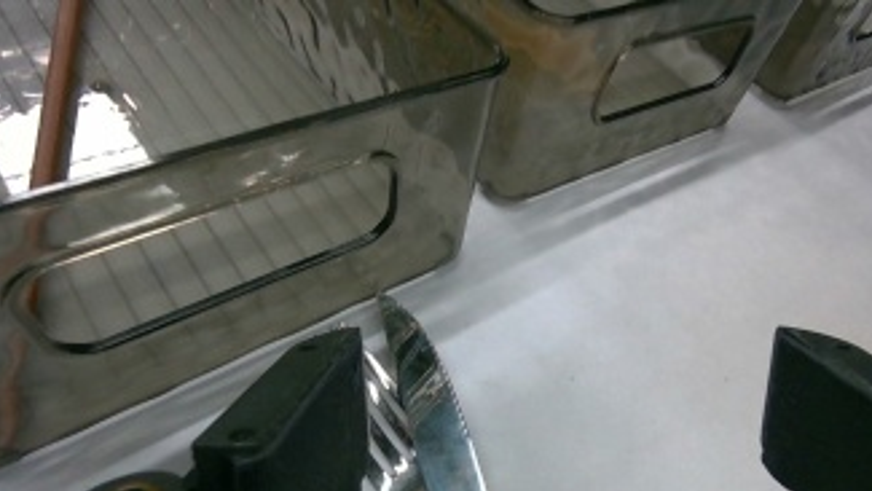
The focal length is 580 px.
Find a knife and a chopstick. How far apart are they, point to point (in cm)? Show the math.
Knife: at (444, 449), depth ≈ 16.0 cm
Chopstick: at (60, 73), depth ≈ 20.4 cm
Difference across the image ≈ 18.7 cm
Depth difference = 20.4 − 16.0 = 4.4 cm
Distance = √(difference across the image² + depth difference²) = √(18.7² + 4.4²) = 19.2 cm
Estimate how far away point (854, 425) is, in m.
0.071
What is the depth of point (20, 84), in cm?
20.4
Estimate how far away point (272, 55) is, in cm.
24.3
